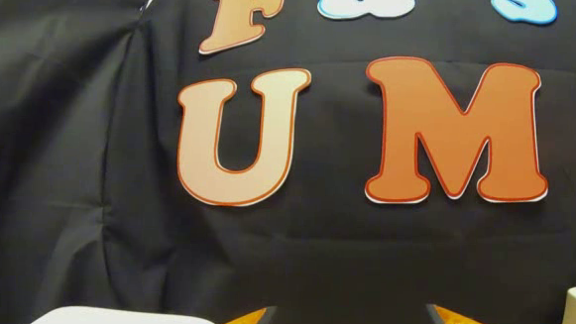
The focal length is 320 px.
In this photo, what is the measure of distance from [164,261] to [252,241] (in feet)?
0.658

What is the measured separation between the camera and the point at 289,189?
0.538 meters

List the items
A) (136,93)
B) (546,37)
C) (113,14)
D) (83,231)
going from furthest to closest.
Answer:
(113,14) > (136,93) > (83,231) > (546,37)

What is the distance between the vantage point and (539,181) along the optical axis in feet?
1.325

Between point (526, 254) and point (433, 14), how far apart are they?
1.734ft

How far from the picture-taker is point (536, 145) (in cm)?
41.4

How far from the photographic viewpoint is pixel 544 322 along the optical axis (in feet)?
1.141

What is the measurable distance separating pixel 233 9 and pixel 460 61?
49.3 cm

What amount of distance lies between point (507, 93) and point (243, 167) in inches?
19.30

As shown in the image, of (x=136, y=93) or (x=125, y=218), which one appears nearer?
(x=125, y=218)

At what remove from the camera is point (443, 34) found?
49.2cm

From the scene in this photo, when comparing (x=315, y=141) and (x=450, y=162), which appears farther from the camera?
(x=315, y=141)

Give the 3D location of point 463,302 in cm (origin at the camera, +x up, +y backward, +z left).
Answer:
(-26.7, -41.8, -28.2)

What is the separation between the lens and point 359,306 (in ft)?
1.622

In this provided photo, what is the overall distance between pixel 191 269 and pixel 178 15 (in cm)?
67.3

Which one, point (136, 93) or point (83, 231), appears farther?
point (136, 93)

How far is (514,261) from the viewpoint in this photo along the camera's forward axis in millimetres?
396

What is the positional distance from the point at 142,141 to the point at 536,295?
82.4 centimetres

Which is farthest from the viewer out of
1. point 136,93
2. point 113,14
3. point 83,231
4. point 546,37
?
point 113,14

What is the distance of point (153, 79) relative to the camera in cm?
66.3

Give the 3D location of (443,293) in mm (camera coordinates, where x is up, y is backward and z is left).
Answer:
(-251, -439, -252)

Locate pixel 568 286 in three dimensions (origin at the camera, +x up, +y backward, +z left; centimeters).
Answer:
(-24.2, -33.9, -46.6)

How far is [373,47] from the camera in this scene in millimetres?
526
